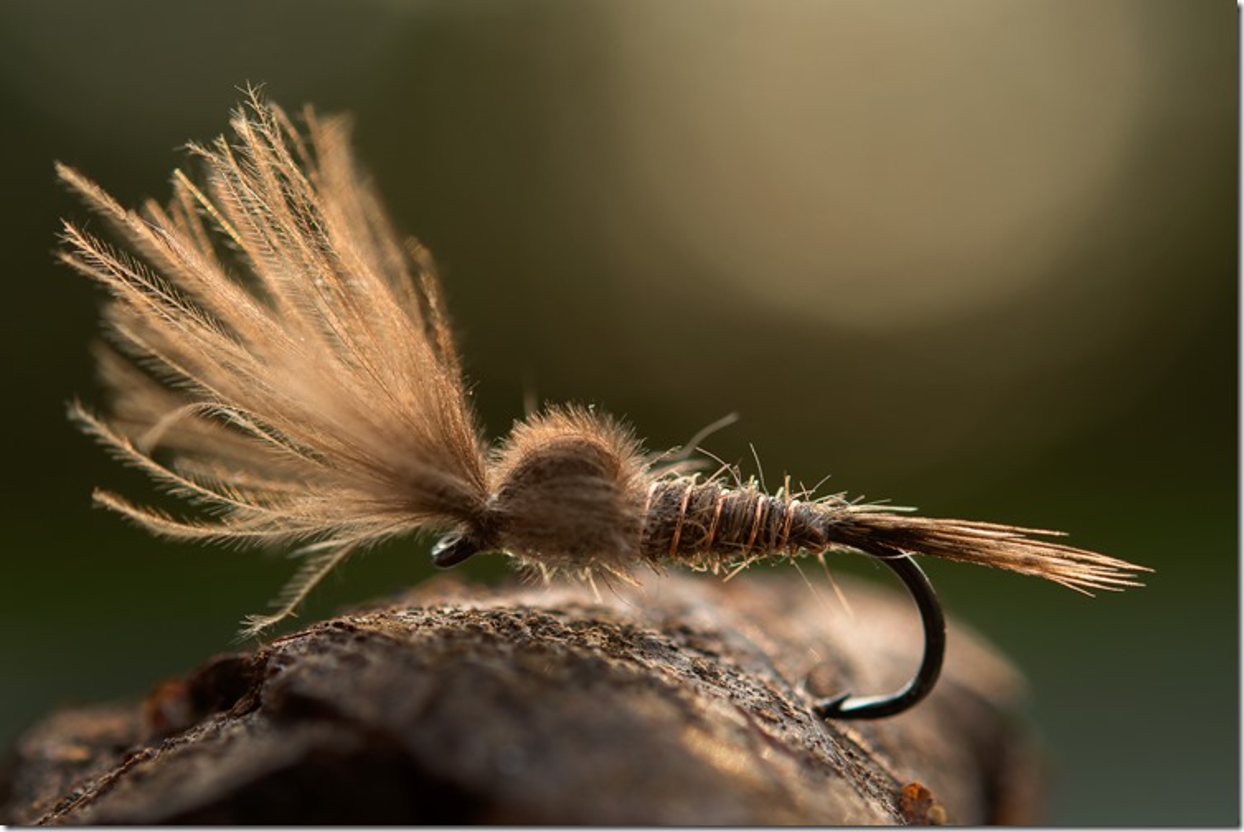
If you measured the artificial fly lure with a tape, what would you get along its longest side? 22 mm.
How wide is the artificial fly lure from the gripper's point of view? 8 mm.
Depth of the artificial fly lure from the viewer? 28 mm.
